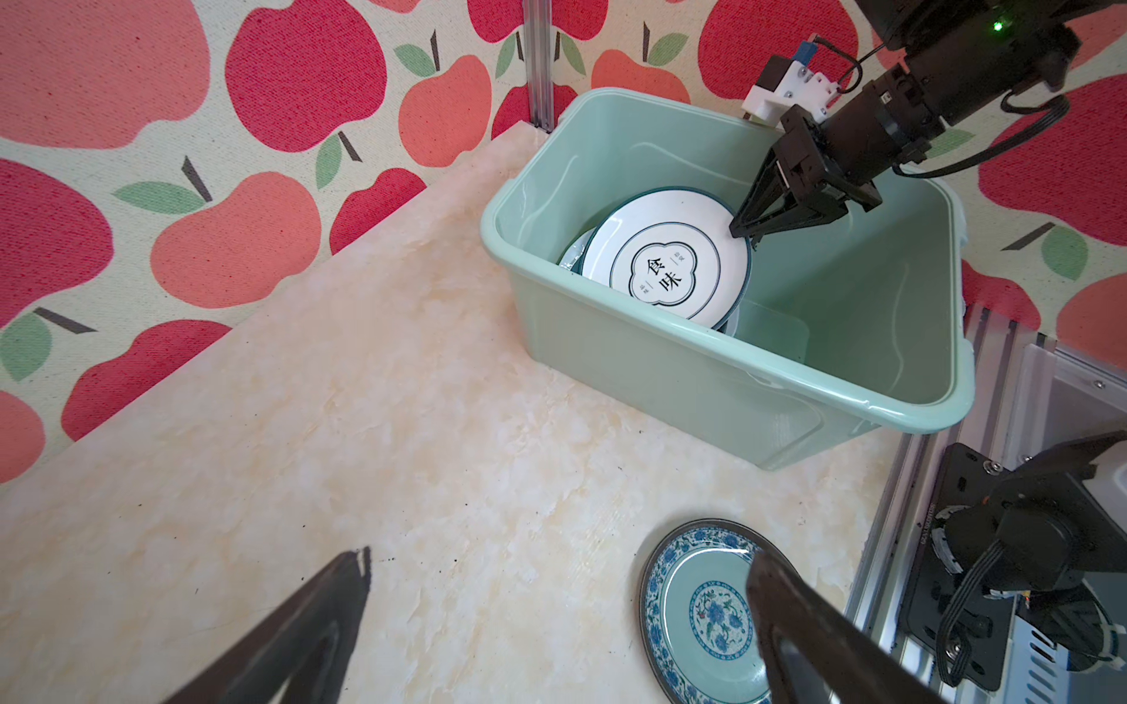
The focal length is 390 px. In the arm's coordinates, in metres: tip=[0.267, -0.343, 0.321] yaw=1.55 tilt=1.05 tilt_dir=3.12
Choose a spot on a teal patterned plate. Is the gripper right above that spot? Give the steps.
Teal patterned plate: pixel (694, 614)
Where the gripper would land: (558, 607)
Offset right in the picture ≈ 0.119 m
Offset up in the picture ≈ -0.006 m
Picture right, in the arm's axes = (cos(yaw), sin(yaw)) = (cos(1.55), sin(1.55)) = (0.021, 1.000)
Picture up, in the arm's axes = (-sin(yaw), cos(yaw)) = (-1.000, 0.021)
Move = offset right × picture right + offset up × picture up = 0.119 × (0.021, 1.000) + (-0.006) × (-1.000, 0.021) = (0.008, 0.119) m
New position = tip + move = (0.267, -0.343) + (0.008, 0.119) = (0.275, -0.224) m
Length of the move = √(0.008² + 0.119²) = 0.119 m
Lined up (within 0.02 m)? 0.119 ≥ 0.02, so no
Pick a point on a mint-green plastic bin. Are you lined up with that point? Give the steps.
Mint-green plastic bin: pixel (839, 387)
Where the gripper would land: (558, 607)
Offset right in the picture ≈ 0.177 m
Offset up in the picture ≈ 0.105 m
Picture right, in the arm's axes = (cos(yaw), sin(yaw)) = (cos(1.55), sin(1.55)) = (0.021, 1.000)
Picture up, in the arm's axes = (-sin(yaw), cos(yaw)) = (-1.000, 0.021)
Move = offset right × picture right + offset up × picture up = 0.177 × (0.021, 1.000) + 0.105 × (-1.000, 0.021) = (-0.101, 0.179) m
New position = tip + move = (0.267, -0.343) + (-0.101, 0.179) = (0.166, -0.164) m
Length of the move = √((-0.101)² + 0.179²) = 0.206 m
Lined up (within 0.02 m)? 0.206 ≥ 0.02, so no
